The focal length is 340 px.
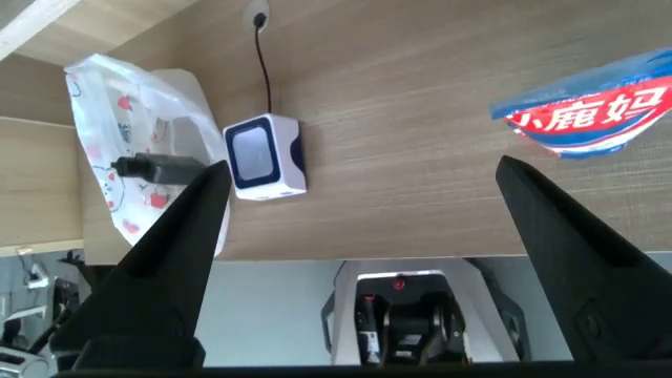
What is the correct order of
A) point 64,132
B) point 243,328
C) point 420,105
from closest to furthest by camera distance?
1. point 420,105
2. point 64,132
3. point 243,328

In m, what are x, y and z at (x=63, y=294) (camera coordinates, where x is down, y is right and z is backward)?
(0.539, -1.381, -1.716)

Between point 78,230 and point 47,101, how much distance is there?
0.30 meters

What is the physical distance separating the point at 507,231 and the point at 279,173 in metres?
0.28

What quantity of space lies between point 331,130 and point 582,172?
0.30 metres

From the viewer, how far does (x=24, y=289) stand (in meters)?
2.13

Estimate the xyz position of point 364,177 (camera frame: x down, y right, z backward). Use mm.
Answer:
(-14, 39, -454)

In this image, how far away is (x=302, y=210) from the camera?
0.50m

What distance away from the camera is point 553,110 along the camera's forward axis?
0.836 ft

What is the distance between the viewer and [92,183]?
2.546 feet

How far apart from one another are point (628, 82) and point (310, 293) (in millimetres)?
1247

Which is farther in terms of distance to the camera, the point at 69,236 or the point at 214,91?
the point at 69,236

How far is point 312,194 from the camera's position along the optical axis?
1.617ft

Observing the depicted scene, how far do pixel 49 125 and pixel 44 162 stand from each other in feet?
0.28

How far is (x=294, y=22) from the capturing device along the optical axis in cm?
50.6

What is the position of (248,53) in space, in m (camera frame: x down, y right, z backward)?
(-0.218, -0.141, -0.549)

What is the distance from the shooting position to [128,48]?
0.71m

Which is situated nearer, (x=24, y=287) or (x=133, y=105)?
(x=133, y=105)

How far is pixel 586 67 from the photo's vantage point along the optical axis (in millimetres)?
338

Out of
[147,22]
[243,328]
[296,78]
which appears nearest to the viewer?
[296,78]

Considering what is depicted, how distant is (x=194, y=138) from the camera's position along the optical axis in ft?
1.98

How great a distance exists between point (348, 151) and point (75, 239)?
2.472ft

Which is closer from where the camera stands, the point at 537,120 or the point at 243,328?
the point at 537,120
